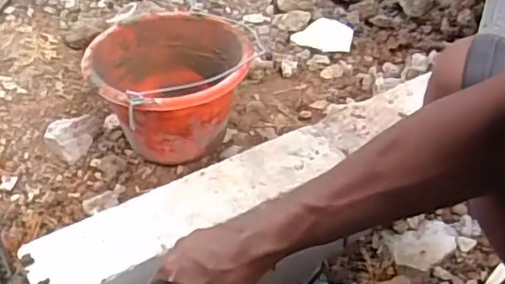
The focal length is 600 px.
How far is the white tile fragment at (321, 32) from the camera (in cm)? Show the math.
Opposite edges: (291, 35), (350, 49)
Real size ≈ 12.2 cm
Size in the image = √((350 - 291)² + (49 - 35)²) = 61 px
Depth = focal length × real size / size in the image = 600 × 12.2 / 61 = 120.0 cm
